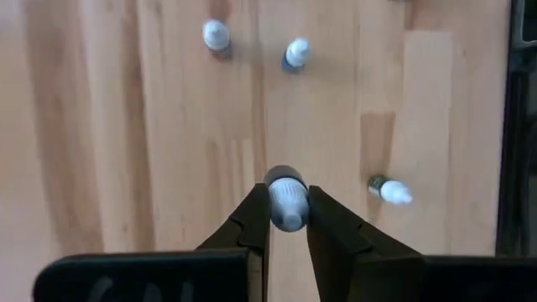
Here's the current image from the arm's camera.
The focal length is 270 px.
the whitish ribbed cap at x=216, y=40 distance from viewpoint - 18.1 cm
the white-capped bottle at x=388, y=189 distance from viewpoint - 20.7 cm
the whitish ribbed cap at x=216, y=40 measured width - 1.7 cm
